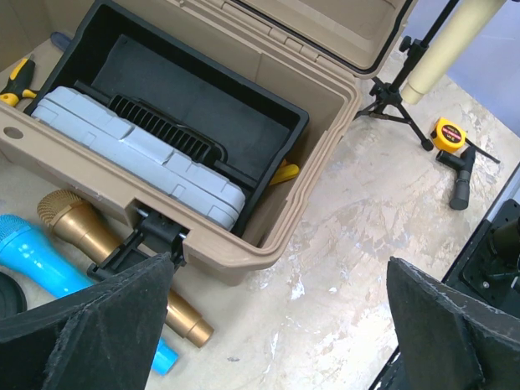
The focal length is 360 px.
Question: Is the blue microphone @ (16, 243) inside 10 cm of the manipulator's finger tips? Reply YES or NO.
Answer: NO

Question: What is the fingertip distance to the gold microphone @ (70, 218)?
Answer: roughly 33 cm

